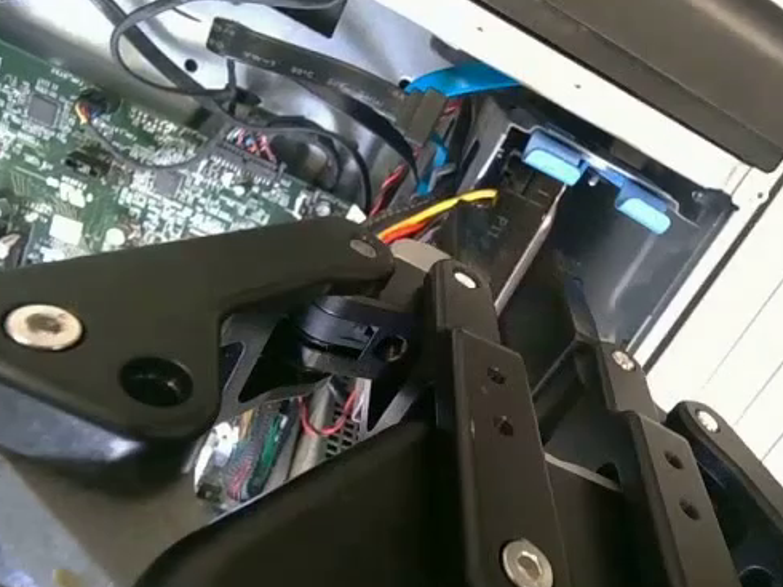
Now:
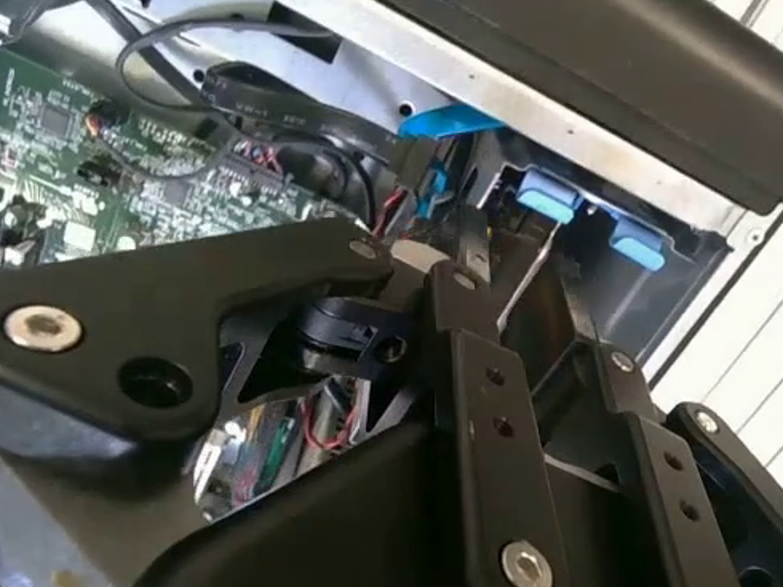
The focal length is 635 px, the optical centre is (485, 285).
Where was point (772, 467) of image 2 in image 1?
[767, 461]
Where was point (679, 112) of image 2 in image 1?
[686, 67]
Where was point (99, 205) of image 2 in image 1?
[87, 197]
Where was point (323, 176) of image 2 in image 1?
[317, 168]
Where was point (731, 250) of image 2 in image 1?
[735, 209]
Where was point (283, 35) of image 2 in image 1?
[282, 8]
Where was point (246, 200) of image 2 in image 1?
[239, 190]
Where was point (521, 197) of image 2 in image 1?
[527, 157]
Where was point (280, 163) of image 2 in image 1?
[273, 152]
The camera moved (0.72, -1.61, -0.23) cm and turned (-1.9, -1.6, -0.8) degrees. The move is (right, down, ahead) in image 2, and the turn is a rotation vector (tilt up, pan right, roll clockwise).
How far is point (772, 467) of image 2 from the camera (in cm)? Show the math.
Match in image 1: (767, 461)
Lens distortion: small
With the camera's turn undone = (767, 461) rotated by (1.9, 1.6, 0.8) degrees = (784, 445)
Disparity in y = 445 − 467 = -22 px
Pixels from centre = 445 − 285 = 160 px
Depth = (focal length × move down − pixels from centre × move ahead) ÷ disparity = (635 × (-1.61) − 160 × (-0.23)) ÷ (-22) = (-1022.35 − (-36.8)) ÷ (-22) = -985.55 ÷ (-22) = 44.8 cm
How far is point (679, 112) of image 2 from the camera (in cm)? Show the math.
Match in image 1: (686, 67)
Lens distortion: small
With the camera's turn undone = (686, 67) rotated by (1.9, 1.6, 0.8) degrees = (712, 44)
Disparity in y = 44 − 112 = -68 px
Pixels from centre = 44 − 285 = -241 px
Depth = (focal length × move down − pixels from centre × move ahead) ÷ disparity = (635 × (-1.61) − (-241) × (-0.23)) ÷ (-68) = (-1022.35 − 55.43) ÷ (-68) = -1077.78 ÷ (-68) = 15.8 cm
